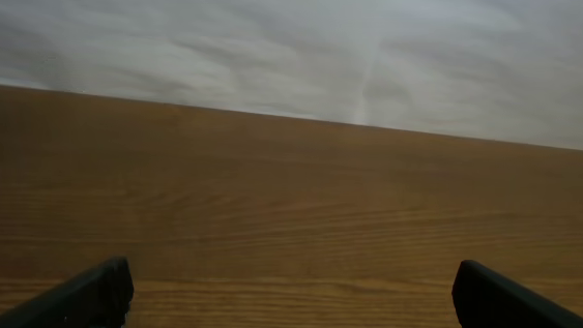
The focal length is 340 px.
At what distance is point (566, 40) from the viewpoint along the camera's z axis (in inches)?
25.31

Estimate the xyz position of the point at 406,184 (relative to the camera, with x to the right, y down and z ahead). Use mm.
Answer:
(175, 31, 512)

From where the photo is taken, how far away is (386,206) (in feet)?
1.49

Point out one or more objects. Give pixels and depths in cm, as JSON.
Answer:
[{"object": "pale wall", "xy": [296, 41], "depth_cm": 58.1}]

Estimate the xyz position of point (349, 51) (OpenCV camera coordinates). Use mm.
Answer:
(104, -203, 601)

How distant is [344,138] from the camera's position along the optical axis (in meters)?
0.61

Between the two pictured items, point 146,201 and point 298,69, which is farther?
point 298,69

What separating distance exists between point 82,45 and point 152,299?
458mm

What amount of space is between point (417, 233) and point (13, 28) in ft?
2.17

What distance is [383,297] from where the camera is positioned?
1.054 feet

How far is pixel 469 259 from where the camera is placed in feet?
1.31

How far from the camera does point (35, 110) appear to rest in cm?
49.7

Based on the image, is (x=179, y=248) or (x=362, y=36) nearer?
(x=179, y=248)

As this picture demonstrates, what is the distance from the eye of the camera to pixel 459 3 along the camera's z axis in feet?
1.90

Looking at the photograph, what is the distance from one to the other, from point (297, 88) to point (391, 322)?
0.44 m

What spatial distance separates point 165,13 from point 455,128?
1.999ft

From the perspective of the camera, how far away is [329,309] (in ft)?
0.98

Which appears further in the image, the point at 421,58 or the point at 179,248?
the point at 421,58
